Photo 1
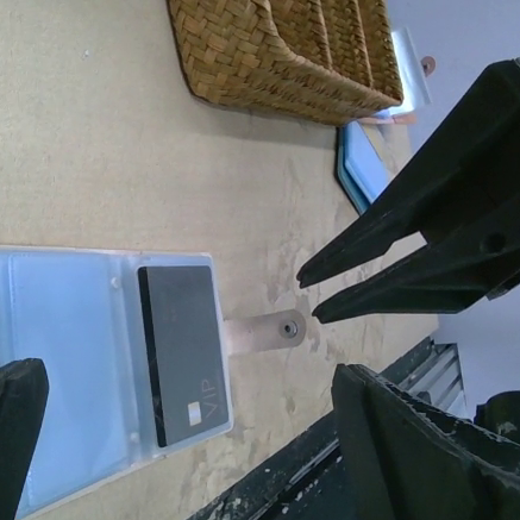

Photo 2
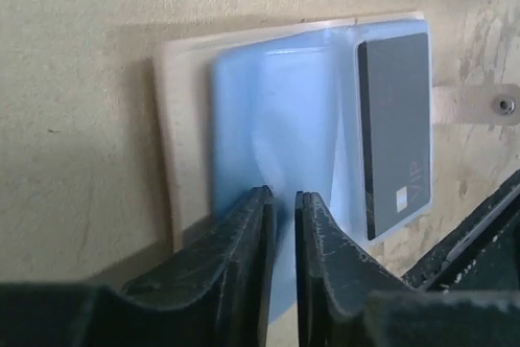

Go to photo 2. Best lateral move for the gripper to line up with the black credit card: right.
